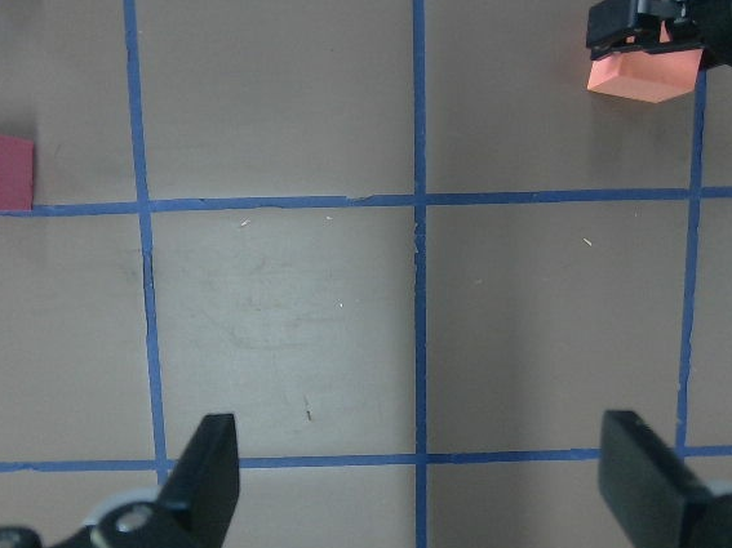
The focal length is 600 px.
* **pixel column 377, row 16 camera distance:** 0.503 metres
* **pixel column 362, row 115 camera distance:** 0.515 metres
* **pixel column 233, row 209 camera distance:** 0.526 metres
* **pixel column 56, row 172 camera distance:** 0.523 metres
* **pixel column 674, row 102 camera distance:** 0.512 metres
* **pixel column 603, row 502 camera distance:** 0.563 metres
